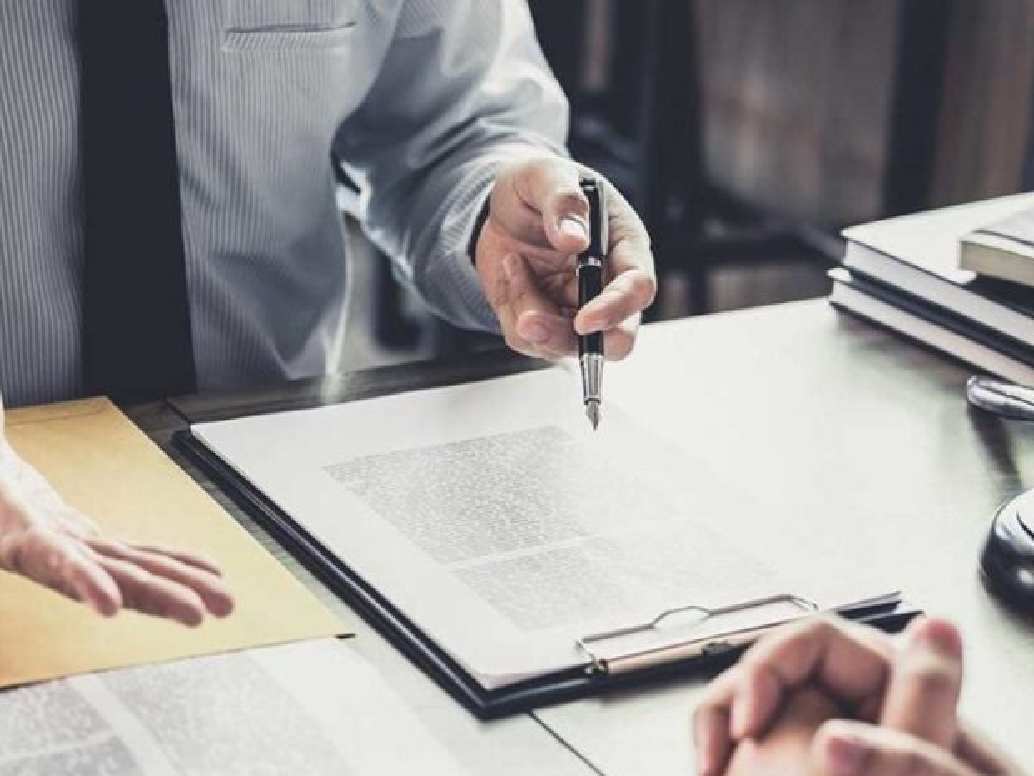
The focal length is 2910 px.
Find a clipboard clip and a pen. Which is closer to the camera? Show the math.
Clipboard clip: pixel (706, 631), depth: about 120.4 cm
Pen: pixel (588, 295), depth: about 142.9 cm
Compare the depths: 120.4 < 142.9
Closer to the camera: clipboard clip
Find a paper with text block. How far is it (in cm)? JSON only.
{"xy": [515, 518], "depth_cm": 130.7}
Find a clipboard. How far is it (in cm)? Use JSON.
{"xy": [606, 650], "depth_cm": 119.1}
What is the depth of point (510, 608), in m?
1.226
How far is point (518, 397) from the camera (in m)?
1.460
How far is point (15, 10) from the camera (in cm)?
151.2
